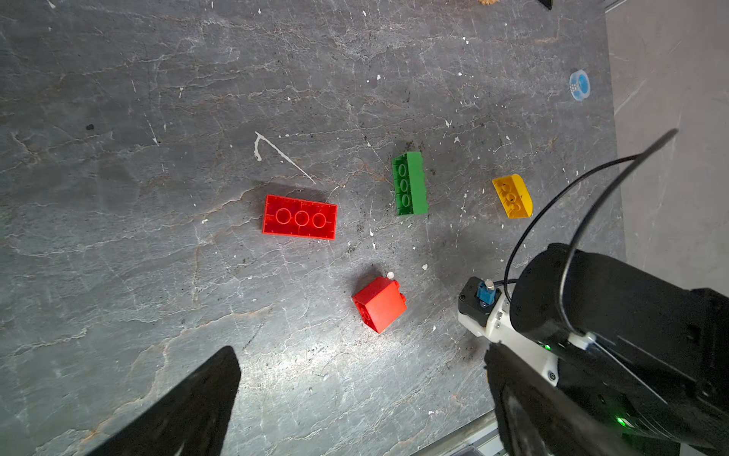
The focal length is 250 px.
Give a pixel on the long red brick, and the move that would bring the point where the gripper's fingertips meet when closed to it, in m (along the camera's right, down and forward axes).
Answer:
[299, 216], offset (-0.058, -0.052, 0.136)

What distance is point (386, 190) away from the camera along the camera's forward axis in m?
0.294

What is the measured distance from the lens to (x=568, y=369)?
0.201m

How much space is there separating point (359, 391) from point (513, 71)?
0.487 m

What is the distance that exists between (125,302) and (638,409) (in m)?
0.353

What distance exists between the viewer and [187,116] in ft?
0.692

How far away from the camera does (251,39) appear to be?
0.774 feet

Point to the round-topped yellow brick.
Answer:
(512, 195)

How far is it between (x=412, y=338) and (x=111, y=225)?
0.974 ft

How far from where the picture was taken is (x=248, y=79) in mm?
234

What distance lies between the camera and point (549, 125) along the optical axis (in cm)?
45.4

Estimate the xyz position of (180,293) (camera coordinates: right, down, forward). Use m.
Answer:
(-0.146, 0.056, 0.203)

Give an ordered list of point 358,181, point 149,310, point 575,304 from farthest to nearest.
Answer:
point 358,181, point 149,310, point 575,304

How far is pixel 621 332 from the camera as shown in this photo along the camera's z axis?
0.446 feet

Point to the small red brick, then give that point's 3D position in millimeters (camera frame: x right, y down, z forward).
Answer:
(380, 304), at (16, 78, 247)

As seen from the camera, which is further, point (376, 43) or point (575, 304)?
point (376, 43)

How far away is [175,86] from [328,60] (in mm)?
143

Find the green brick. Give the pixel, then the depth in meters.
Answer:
[409,184], 0.273 meters

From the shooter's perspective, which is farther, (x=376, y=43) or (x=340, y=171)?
(x=376, y=43)

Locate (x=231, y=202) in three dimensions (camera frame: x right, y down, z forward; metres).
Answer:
(-0.115, -0.013, 0.222)

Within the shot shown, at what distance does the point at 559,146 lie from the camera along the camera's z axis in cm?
46.5
